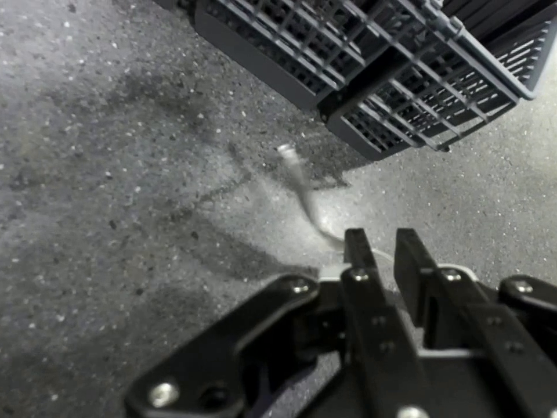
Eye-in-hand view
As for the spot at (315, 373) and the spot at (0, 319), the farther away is the spot at (315, 373).
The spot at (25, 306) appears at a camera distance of 7.9 inches.
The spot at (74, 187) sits 8.6 inches from the camera.
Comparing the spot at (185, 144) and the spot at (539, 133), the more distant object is the spot at (539, 133).
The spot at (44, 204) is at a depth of 8.4 inches.
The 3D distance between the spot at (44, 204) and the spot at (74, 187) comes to 0.6 inches.
